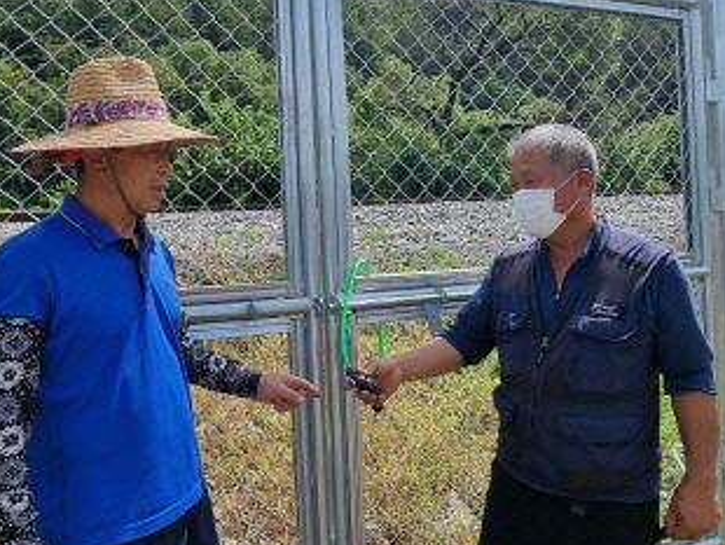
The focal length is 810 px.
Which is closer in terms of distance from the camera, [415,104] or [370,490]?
[415,104]

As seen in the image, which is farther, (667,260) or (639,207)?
(639,207)

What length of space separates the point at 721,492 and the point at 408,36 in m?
2.07

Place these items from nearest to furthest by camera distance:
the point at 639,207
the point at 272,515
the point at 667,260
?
the point at 667,260, the point at 272,515, the point at 639,207

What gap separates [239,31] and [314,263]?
2.47 feet

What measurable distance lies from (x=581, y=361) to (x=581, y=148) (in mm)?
601

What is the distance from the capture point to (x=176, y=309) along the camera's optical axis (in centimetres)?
200

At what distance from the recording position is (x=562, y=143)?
2312 millimetres

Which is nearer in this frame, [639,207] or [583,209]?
[583,209]

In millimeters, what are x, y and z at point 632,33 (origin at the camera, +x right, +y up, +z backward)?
(1057, 940, -3191)

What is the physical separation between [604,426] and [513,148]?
2.68 feet

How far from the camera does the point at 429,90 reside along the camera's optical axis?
293cm

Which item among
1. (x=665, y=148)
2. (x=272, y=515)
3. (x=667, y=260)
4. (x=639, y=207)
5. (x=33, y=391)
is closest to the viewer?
(x=33, y=391)

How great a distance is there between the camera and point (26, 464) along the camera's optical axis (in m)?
1.60

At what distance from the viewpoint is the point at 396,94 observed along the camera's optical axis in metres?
2.75

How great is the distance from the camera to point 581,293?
228 centimetres

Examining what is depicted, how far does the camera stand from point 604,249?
2297 millimetres

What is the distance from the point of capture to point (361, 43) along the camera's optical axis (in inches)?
103

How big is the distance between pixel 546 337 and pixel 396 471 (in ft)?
7.61

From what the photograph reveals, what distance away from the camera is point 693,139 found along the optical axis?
10.0ft

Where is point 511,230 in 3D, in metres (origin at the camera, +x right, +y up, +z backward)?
(0.81, 0.24, -4.47)

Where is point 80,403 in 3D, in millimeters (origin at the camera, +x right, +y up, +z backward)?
(-596, -275, -1696)

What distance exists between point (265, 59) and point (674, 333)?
4.80 feet
